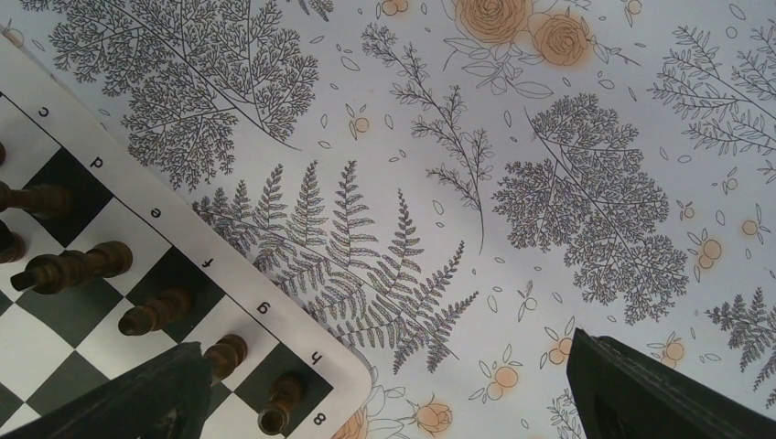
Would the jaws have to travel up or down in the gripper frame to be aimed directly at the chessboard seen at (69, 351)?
down
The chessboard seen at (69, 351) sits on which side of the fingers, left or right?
left
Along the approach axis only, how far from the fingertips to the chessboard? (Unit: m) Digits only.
0.076
